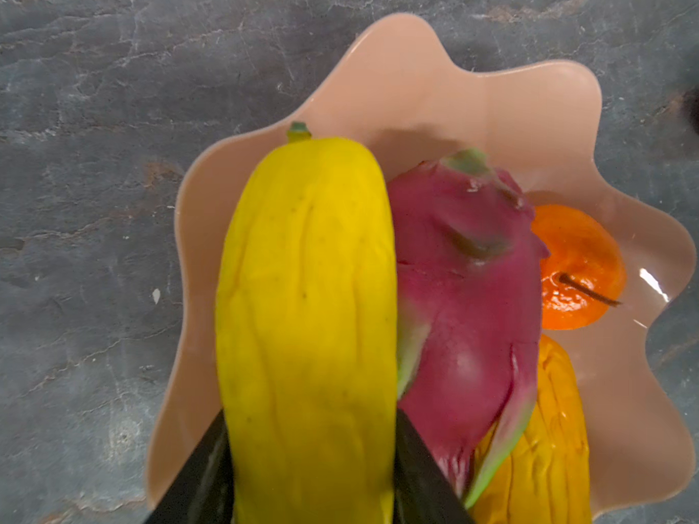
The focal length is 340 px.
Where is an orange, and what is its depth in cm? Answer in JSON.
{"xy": [583, 269], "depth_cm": 15.7}
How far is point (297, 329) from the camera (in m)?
0.069
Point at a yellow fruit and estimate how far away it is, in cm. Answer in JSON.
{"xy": [307, 292], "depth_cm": 7.0}
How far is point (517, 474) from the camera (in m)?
0.144
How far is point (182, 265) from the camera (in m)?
0.120
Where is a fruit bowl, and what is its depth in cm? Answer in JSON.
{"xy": [395, 98], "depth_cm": 15.6}
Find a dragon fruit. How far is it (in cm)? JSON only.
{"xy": [470, 252], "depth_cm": 11.5}
